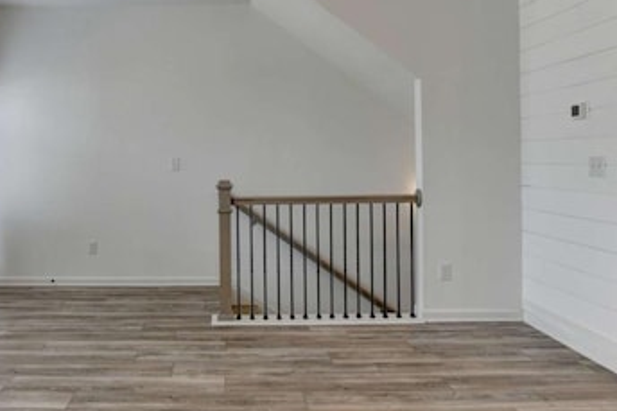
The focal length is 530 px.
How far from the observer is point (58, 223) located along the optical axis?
4675 millimetres

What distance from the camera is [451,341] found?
3749mm

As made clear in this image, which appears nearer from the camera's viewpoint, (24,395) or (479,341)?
(24,395)

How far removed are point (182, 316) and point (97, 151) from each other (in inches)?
71.3

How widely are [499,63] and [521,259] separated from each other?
4.66 feet

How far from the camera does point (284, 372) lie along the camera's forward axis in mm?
3091

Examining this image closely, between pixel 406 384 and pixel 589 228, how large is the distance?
1461mm

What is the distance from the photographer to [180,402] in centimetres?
264

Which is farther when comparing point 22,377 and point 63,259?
point 63,259

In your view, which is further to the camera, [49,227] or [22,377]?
[49,227]

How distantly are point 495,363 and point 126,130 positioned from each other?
344 centimetres

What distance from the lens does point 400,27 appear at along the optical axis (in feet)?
12.8

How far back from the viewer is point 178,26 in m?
4.69

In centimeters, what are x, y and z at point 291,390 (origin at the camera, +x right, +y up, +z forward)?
(-11, -95, 287)

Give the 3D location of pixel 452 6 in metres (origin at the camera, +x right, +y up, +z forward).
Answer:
(1.02, 1.45, 3.94)

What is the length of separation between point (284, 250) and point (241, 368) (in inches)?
82.8

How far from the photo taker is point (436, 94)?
399 cm

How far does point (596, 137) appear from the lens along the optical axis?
3.37m

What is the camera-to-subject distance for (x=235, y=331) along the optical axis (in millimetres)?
3736

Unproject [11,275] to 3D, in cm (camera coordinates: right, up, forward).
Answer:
(-278, -67, 463)

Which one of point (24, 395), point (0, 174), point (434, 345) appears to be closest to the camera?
point (24, 395)

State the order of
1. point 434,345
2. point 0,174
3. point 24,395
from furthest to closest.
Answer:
point 0,174, point 434,345, point 24,395

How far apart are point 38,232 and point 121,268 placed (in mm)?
848
